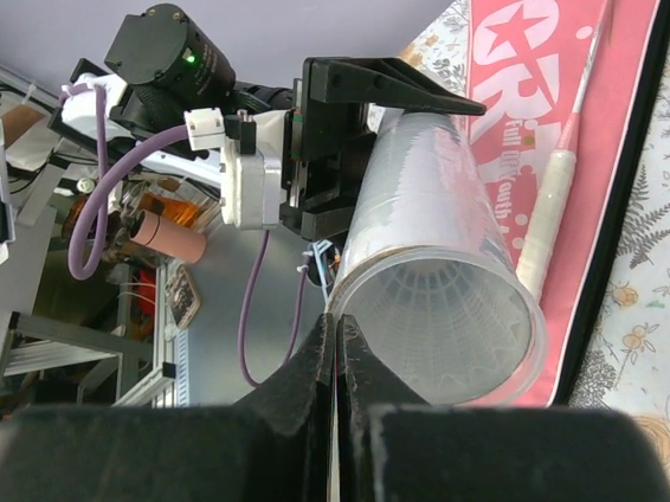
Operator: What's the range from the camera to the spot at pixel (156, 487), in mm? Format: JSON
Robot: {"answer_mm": 30}
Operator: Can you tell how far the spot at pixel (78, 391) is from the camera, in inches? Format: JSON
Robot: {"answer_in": 97.8}
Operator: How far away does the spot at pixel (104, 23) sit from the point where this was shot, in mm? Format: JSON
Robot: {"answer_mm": 664}
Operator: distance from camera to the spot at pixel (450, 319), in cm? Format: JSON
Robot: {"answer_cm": 18.7}
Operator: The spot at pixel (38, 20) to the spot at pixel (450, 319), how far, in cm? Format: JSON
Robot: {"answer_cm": 73.0}
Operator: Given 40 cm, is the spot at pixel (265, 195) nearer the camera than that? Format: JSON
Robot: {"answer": true}
